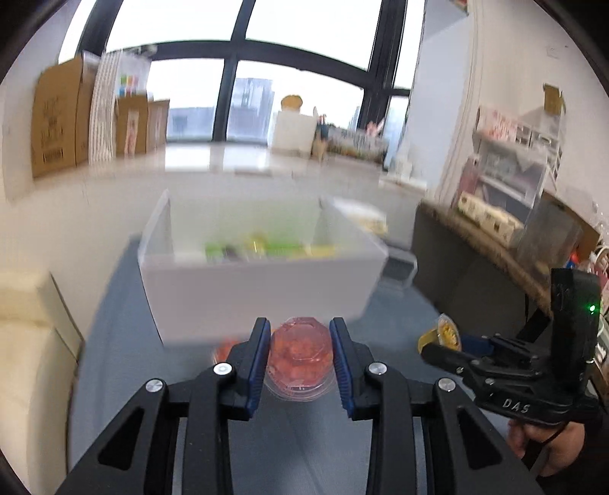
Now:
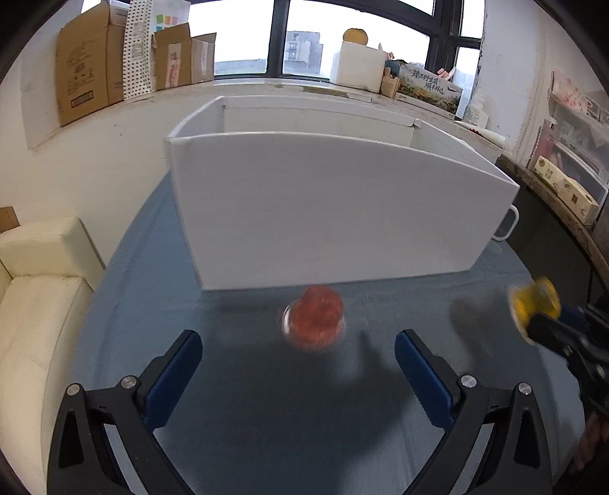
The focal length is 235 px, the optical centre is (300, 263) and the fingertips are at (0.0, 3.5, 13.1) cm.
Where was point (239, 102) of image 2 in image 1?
[181, 200]
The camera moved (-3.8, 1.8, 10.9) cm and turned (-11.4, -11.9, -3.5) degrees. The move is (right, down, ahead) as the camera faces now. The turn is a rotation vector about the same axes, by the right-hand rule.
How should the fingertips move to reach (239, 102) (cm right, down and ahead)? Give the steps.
In image 1: (181, 200)
Lens distortion: too large to triangulate
Depth by eye: about 23.6 cm
Right of the camera: about -7.6 cm
Down from the camera: about -20.1 cm
From the fingertips = (right, down, depth) - fingertips = (-7.6, -20.1, 23.6) - (0.0, 3.5, 13.1) = (-7.6, -23.6, 10.5) cm
Between the fingers? no
